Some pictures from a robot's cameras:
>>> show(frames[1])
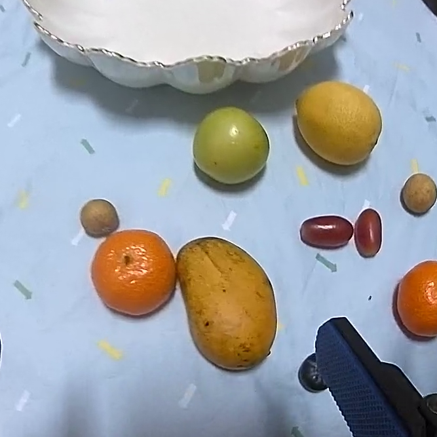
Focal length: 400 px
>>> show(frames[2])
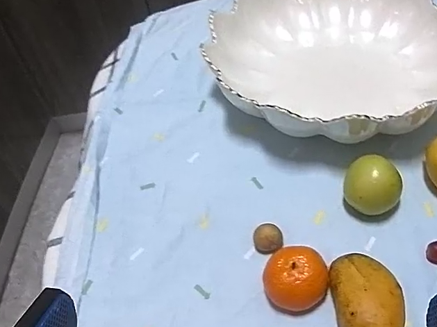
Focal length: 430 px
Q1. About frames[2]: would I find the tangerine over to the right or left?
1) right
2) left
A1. 1

